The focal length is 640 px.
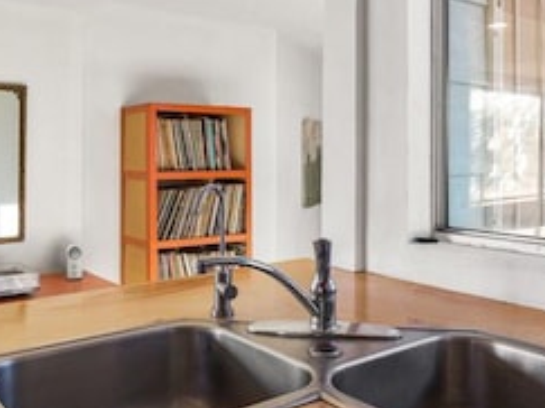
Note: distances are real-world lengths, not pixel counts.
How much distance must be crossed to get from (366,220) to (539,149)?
0.47 meters

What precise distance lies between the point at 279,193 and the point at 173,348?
3.26m

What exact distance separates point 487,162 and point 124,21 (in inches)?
102

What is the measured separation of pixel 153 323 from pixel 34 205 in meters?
2.53

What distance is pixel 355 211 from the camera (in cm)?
172

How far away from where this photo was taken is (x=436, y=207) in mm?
1675

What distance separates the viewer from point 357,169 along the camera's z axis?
172cm

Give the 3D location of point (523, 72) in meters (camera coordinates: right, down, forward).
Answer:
(0.62, -0.33, 1.59)

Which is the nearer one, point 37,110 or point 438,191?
point 438,191

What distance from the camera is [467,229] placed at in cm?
166

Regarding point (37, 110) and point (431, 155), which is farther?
point (37, 110)

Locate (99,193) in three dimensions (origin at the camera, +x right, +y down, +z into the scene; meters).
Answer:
(-1.00, -0.07, 3.68)

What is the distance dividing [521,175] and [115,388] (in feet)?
3.51

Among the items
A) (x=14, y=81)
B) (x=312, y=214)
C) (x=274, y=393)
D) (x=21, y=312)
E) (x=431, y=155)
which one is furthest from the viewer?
(x=312, y=214)

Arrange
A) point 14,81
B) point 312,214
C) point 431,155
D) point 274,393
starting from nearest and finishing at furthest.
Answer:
point 274,393 → point 431,155 → point 14,81 → point 312,214

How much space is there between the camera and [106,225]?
3.72 meters

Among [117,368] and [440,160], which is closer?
[117,368]

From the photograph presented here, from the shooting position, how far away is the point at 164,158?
3.63m

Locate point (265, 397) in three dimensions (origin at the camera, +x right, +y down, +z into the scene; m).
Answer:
(-0.01, 0.33, 1.13)

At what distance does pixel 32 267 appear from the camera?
3551 millimetres

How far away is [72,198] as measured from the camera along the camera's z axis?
3.64 meters

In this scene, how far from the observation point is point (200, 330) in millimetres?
1241

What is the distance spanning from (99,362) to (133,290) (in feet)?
1.28
